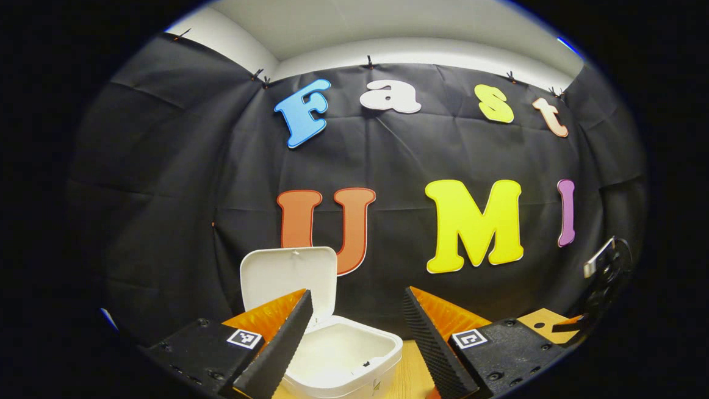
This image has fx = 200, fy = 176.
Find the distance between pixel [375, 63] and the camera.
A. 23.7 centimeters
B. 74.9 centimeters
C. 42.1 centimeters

B.

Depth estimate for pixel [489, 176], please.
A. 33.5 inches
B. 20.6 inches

B.

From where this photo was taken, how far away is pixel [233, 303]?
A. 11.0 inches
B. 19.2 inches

B.

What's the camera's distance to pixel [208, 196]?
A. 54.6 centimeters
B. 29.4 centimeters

A.

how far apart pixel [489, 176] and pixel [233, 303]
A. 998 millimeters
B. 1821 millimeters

A.

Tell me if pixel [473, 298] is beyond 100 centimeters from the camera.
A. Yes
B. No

B.

